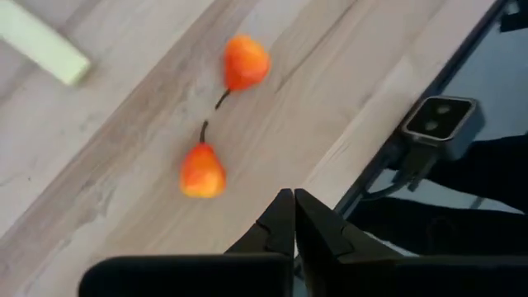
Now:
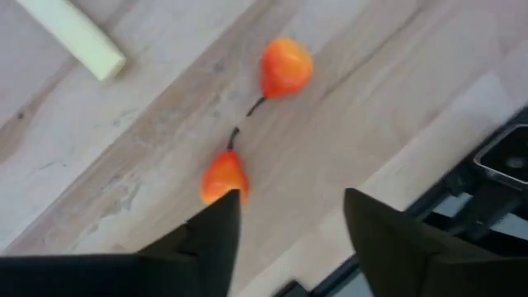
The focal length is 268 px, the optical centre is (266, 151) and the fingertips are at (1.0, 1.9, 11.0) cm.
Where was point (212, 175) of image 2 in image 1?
[190, 167]
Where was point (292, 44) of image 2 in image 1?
[249, 40]
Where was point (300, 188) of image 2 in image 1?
[269, 171]
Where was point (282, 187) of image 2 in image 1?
[253, 172]
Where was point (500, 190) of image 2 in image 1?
[423, 149]
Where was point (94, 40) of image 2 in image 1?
[55, 44]
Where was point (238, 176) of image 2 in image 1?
[215, 165]
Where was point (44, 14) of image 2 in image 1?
out of view
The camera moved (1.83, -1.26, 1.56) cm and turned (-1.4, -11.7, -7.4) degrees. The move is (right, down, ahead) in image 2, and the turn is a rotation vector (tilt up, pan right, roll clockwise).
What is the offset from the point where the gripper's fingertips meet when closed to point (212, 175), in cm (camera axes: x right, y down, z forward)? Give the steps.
Match in image 1: (190, 167)
Lens distortion: small
Without the rotation = (190, 167) rotated by (1.4, 11.7, 7.4) degrees = (246, 154)
Parallax in x = 246 - 212 = 34 px
Pixels from centre = 246 - 266 = -20 px
Depth = (focal length × move right - pixels from centre × move ahead) / parallax = (268 × 1.83 - (-20) × 1.56) / 34 = (490.44 - (-31.2)) / 34 = 521.64 / 34 = 15.3 cm
Right of the camera = (x - centre x) × depth / focal length = (212 - 266) × 15.3 / 268 = -3.1 cm
Down from the camera = (y - centre y) × depth / focal length = (175 - 151) × 15.3 / 268 = 1.4 cm
From the fingertips = (right, down, depth) - fingertips = (-3.1, 1.4, 15.3) - (1.0, 1.9, 11.0) = (-4.1, -0.5, 4.3) cm
Between the fingers? no
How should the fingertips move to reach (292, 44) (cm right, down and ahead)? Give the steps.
Match in image 1: (249, 40)
Lens distortion: small
Without the rotation = (249, 40) rotated by (1.4, 11.7, 7.4) degrees = (319, 33)
Parallax in x = 319 - 292 = 27 px
Pixels from centre = 319 - 266 = 53 px
Depth = (focal length × move right - pixels from centre × move ahead) / parallax = (268 × 1.83 - 53 × 1.56) / 27 = (490.44 - 82.68) / 27 = 407.76 / 27 = 15.1 cm
Right of the camera = (x - centre x) × depth / focal length = (292 - 266) × 15.1 / 268 = 1.5 cm
Down from the camera = (y - centre y) × depth / focal length = (44 - 151) × 15.1 / 268 = -6.0 cm
From the fingertips = (right, down, depth) - fingertips = (1.5, -6.0, 15.1) - (1.0, 1.9, 11.0) = (0.5, -7.9, 4.1) cm
Between the fingers? no
